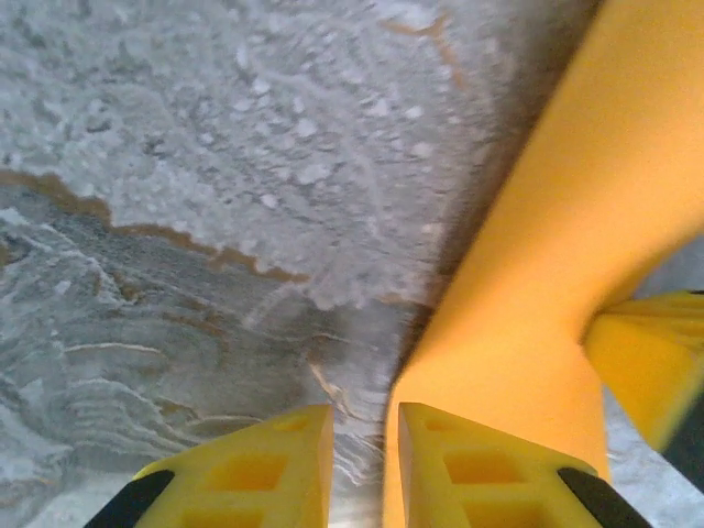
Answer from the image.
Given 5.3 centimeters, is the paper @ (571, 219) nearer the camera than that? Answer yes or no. No
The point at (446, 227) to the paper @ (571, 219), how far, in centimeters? I get 3.8 centimeters.
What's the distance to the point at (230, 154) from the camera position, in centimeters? Looks like 6.7 centimeters.
